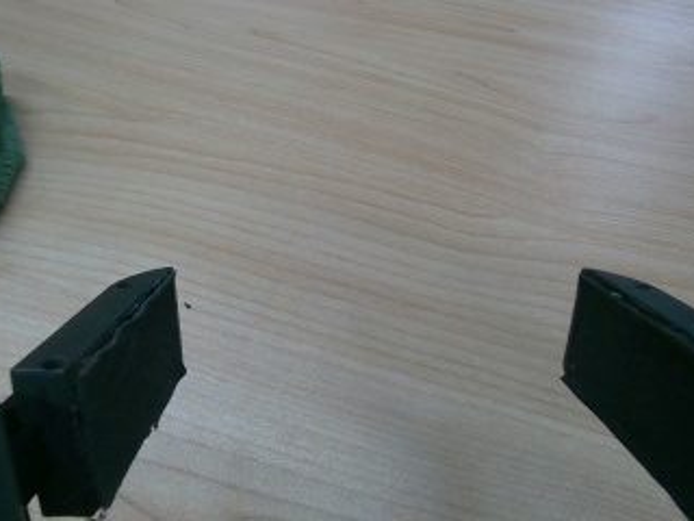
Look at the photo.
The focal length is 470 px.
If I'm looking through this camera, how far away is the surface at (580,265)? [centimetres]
17.3 cm

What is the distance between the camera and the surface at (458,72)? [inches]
9.6 in

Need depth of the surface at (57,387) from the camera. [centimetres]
5.9 cm

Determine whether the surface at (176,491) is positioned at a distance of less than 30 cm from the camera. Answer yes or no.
yes

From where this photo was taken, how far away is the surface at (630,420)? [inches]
3.2 in

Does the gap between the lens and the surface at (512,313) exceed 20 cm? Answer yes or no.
no

